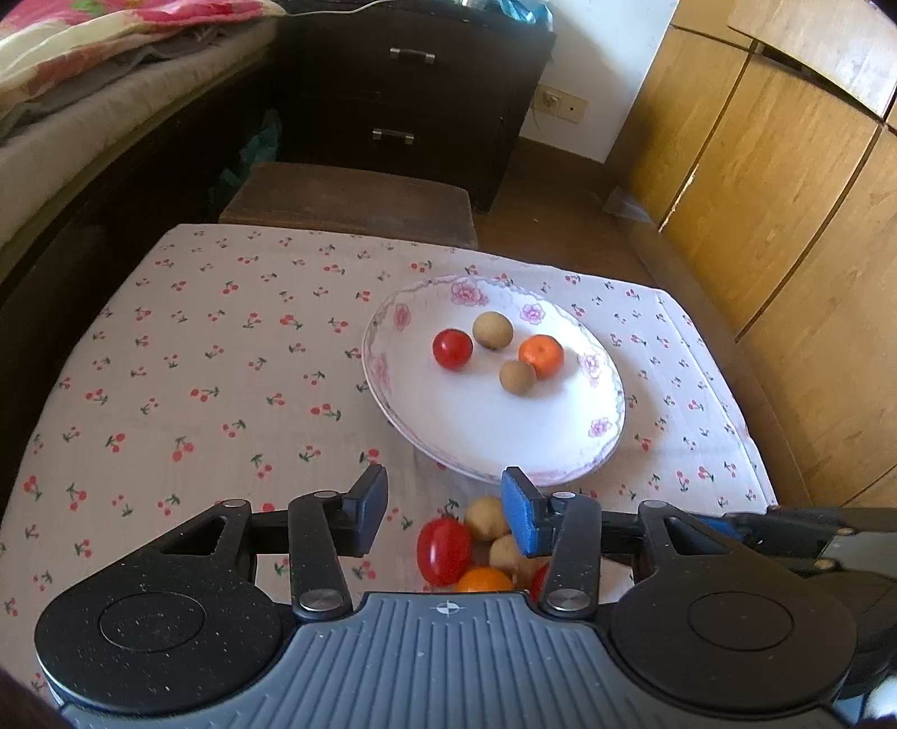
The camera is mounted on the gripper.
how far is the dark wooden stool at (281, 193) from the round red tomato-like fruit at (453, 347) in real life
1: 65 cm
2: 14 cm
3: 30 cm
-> 3
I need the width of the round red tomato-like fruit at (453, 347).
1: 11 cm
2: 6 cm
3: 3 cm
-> 3
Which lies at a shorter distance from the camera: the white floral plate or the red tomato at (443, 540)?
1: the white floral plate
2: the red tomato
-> 2
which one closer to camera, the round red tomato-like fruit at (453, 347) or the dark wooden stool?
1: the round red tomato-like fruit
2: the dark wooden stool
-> 1
